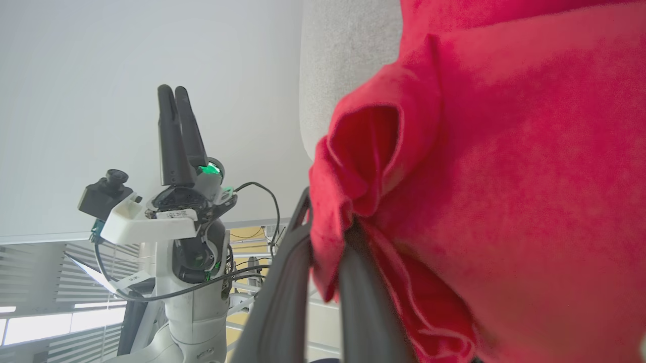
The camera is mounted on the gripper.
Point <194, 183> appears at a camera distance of 21.9 centimetres.
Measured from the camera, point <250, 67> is 57.5 centimetres away.
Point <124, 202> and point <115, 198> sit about 1.4 centimetres from each other.
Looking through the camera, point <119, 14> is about 50.1 centimetres away.
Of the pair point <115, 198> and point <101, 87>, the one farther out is point <101, 87>.
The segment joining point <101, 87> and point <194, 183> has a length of 54.6 centimetres.
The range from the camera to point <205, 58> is 55.3 centimetres.
